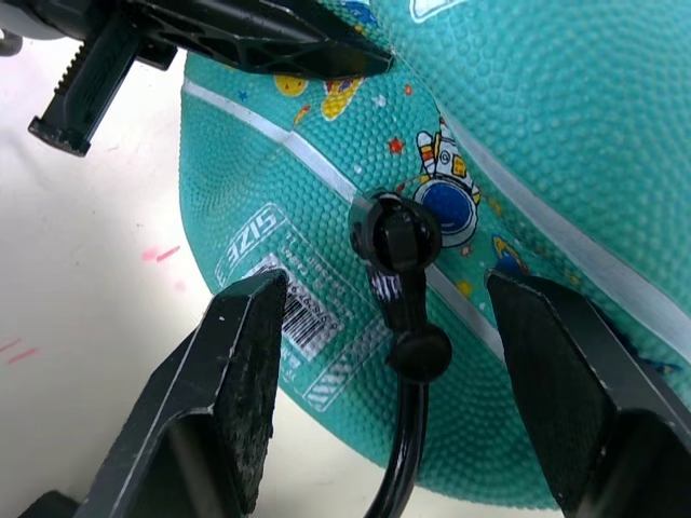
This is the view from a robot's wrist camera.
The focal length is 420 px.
Given the surface at (129, 315) and the surface at (298, 82), return the one farther from the camera. Answer in JSON.
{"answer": "surface at (129, 315)"}
Measure the surface at (298, 82) to the surface at (645, 25), straight line. Measure in centimetres. Answer in JSON.
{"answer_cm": 9.3}
Give me the range from the camera to the surface at (520, 121). Measure in centimetres. Answer in JSON.
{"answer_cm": 7.3}
Check whether the distance from the camera to the surface at (424, 384) is below 20 centimetres. Answer in JSON.
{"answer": true}
Which one is more in the foreground, the surface at (102, 322) or the surface at (645, 25)? Answer in JSON.
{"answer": "surface at (645, 25)"}
